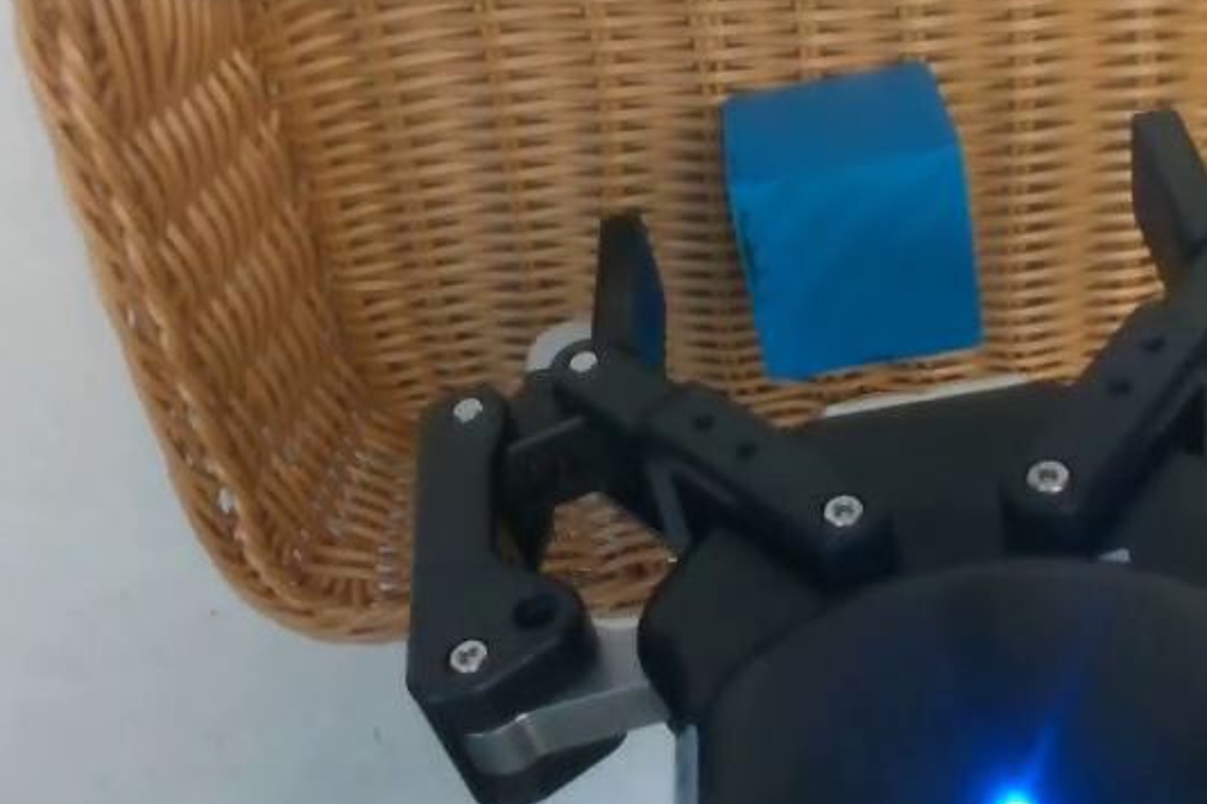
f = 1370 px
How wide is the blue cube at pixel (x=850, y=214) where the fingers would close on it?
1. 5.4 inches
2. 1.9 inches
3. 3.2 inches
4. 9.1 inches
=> 2
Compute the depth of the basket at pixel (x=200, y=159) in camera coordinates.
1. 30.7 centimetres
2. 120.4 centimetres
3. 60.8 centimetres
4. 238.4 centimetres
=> 1
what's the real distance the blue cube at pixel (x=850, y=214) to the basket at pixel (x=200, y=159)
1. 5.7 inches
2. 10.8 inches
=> 1
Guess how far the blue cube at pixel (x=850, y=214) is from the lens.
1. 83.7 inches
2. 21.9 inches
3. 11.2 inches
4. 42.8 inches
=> 3
